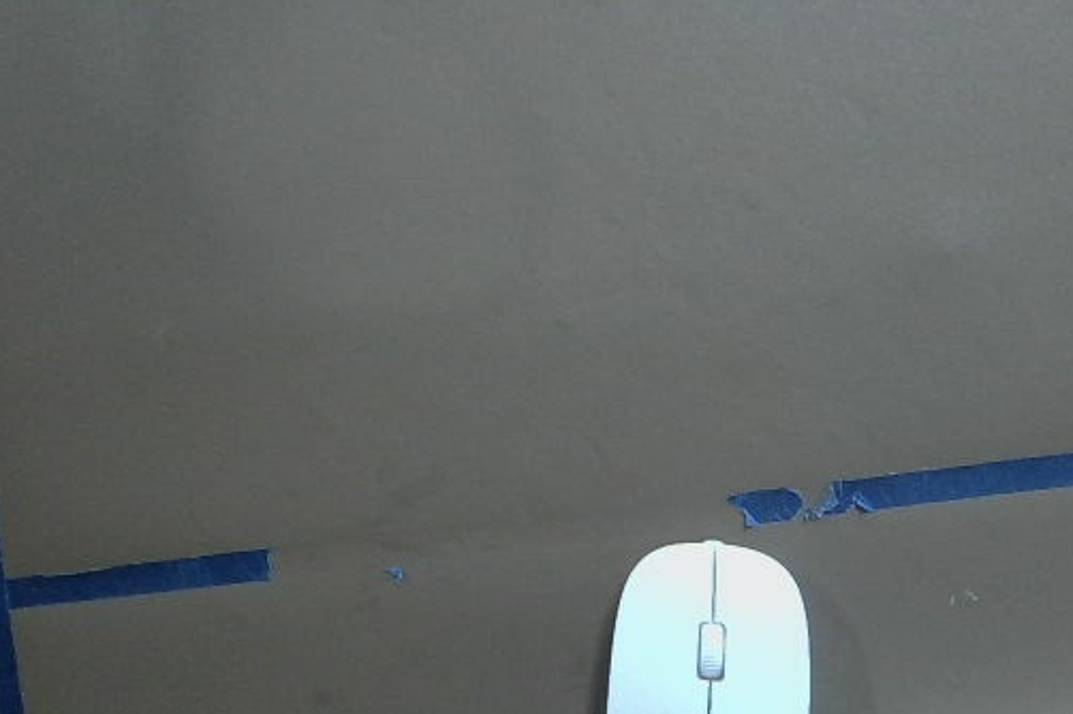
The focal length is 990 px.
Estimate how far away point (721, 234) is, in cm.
30.1
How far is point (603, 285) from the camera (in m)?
0.303
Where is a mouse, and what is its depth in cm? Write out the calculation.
Location: (708, 676)
Opposite edges: (612, 650), (809, 650)
Span in the image = 809 - 612 = 197 px
Actual span: about 5.6 cm
Distance from the camera = focal length * actual span / span in the image = 990 * 5.6 / 197 = 28.1 cm
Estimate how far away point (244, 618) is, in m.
0.310
